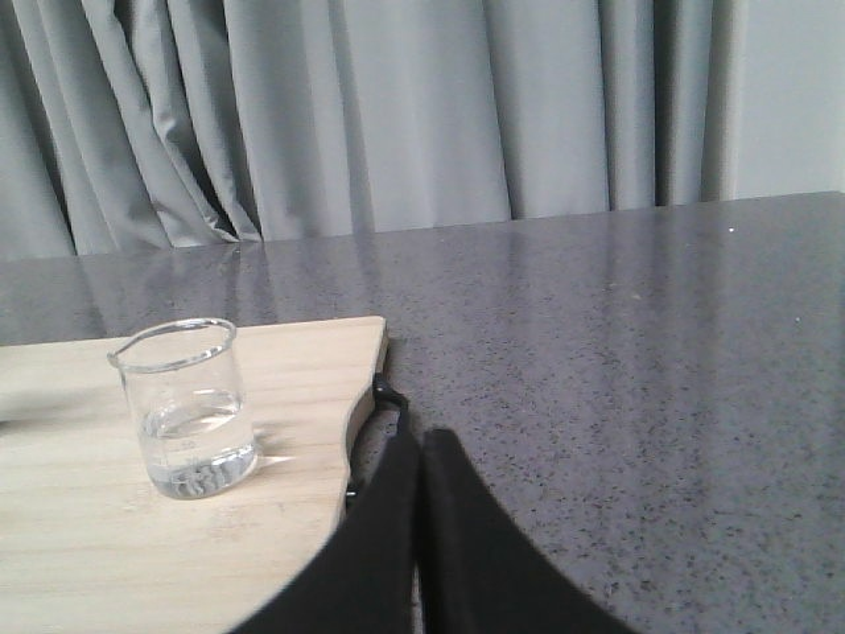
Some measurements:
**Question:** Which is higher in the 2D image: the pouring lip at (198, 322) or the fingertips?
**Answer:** The pouring lip at (198, 322) is higher in the 2D image.

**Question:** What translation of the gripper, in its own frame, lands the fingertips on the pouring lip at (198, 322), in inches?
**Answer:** It's 3.9 inches left, 1.4 inches down and 6.5 inches forward in the gripper's frame.

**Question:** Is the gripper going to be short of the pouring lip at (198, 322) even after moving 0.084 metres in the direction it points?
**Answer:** yes

